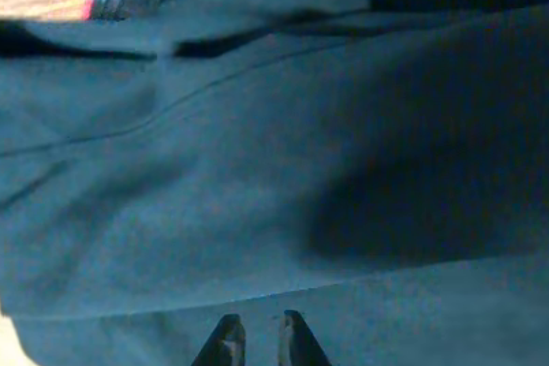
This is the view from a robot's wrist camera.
**Question:** How far away along the pointing direction is the black fabric at (377, 146) from the gripper fingertips?
**Answer:** approximately 0.04m

**Question:** Horizontally speaking, is the black fabric at (377, 146) right of the tool tip? Reply YES or NO.
**Answer:** YES

**Question:** What vertical correction in the tool frame aligns the tool tip with the black fabric at (377, 146)?
**Answer:** up by 0.03m

